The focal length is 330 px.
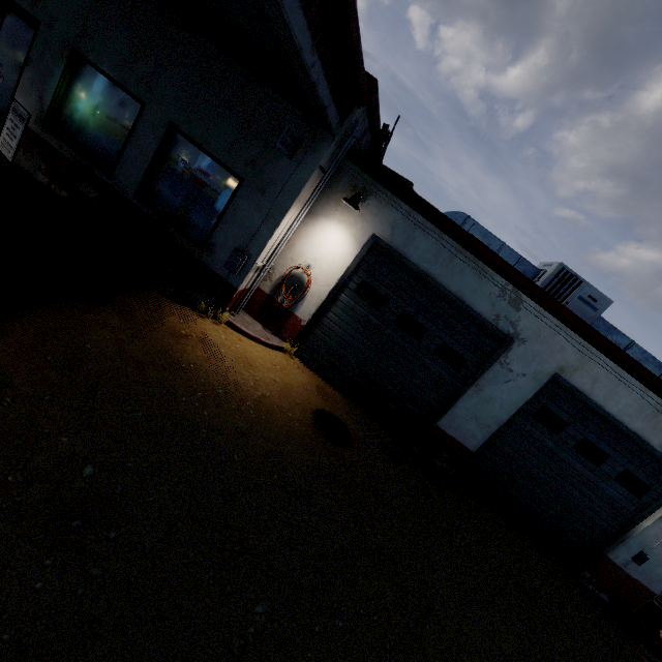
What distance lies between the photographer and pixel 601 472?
7.02 m

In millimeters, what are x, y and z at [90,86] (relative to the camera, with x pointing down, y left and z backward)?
(-4625, 4547, -6258)

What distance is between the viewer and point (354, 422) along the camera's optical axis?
682cm

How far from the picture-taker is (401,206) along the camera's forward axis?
257 inches

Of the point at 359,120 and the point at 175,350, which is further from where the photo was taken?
the point at 359,120

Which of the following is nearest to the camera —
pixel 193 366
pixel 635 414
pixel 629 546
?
pixel 193 366

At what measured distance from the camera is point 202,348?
217 inches

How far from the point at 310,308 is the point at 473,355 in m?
3.60

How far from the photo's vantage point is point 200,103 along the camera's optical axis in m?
5.93

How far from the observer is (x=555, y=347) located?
6535 millimetres

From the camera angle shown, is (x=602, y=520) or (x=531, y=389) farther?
(x=602, y=520)

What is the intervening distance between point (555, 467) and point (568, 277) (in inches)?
161

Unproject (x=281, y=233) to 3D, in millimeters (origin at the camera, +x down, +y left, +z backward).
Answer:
(-1918, 964, -6496)

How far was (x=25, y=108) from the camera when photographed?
6508 mm

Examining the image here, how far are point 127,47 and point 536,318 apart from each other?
9.11 metres

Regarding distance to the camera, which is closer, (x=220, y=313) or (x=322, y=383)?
(x=220, y=313)

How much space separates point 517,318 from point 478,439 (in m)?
2.71

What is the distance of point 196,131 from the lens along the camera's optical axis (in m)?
6.04

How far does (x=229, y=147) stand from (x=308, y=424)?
16.9 ft

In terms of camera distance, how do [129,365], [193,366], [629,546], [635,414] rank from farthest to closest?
[629,546] > [635,414] > [193,366] > [129,365]

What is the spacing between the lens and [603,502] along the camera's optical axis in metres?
7.13

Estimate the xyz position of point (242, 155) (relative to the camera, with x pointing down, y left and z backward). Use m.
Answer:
(-3.17, 1.60, -5.98)

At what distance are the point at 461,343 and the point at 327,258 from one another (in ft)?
11.0
